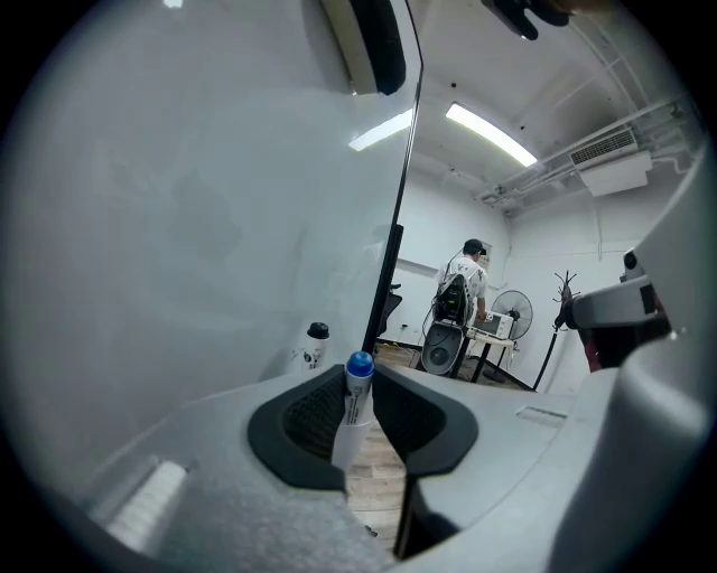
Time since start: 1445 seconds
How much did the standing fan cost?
Can't tell from the photo.
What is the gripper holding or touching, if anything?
A white marker with a blue cap is between the gripper's jaws.
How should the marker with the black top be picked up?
Grip it gently around the middle of its body, rather than by the cap, so the cap doesn't come off.
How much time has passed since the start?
1445 seconds have passed since the start.
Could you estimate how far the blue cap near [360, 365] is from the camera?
96 mm
